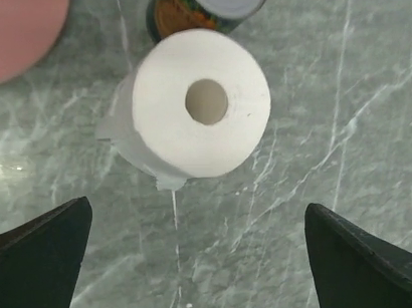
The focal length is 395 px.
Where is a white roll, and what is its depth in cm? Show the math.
Location: (193, 106)
Edges: (139, 66), (248, 157)
Size in pixels = sqrt((248 - 139)^2 + (157 - 66)^2) = 142 px
Actual size: about 10.5 cm
Distance from the camera = focal length * actual size / size in pixels = 395 * 10.5 / 142 = 29.2 cm
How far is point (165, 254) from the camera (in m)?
0.38
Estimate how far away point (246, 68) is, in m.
0.31
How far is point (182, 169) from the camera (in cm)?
28.5
